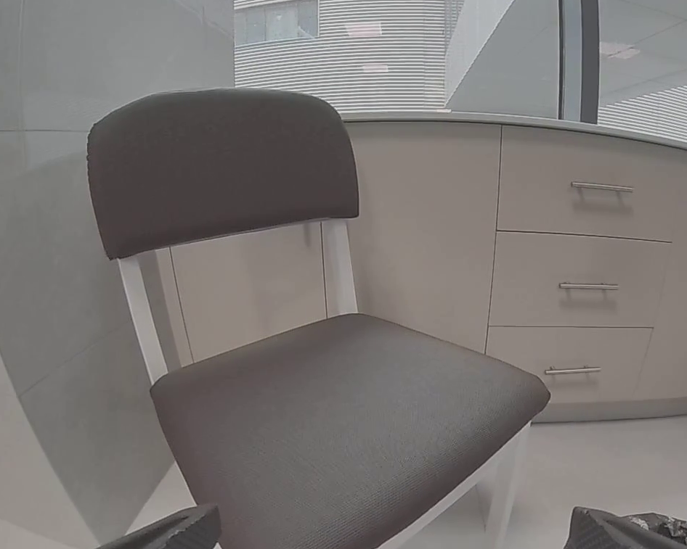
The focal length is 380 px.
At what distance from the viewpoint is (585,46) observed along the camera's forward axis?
977mm

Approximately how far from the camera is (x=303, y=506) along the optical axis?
23.8cm

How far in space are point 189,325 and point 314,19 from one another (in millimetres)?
1081

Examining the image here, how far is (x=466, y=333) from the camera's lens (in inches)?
33.05

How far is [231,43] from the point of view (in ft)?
4.10

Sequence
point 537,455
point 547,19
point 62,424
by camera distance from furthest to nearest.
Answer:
point 547,19
point 537,455
point 62,424

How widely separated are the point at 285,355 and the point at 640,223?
2.650 feet

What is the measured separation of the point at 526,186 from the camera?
73.0 centimetres

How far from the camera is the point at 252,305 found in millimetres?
896

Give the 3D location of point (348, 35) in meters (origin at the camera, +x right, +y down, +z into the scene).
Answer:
(0.000, -0.819, 1.198)

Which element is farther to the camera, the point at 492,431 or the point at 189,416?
the point at 189,416

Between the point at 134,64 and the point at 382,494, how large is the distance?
97.0 cm

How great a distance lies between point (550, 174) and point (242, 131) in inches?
23.78

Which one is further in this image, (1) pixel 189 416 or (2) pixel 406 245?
(2) pixel 406 245

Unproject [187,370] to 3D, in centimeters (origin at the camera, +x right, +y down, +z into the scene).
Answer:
(-20.9, 12.1, 47.2)

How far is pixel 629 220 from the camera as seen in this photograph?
27.65 inches

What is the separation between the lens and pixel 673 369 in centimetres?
76.6

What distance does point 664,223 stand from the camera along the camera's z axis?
687 millimetres

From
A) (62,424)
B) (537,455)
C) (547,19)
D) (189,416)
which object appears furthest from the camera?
(547,19)

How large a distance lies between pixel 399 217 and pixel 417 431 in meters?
0.55

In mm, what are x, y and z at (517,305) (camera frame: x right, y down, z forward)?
(396, 65, 802)

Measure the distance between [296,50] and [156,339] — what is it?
1155 mm

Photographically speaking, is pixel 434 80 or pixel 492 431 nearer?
pixel 492 431
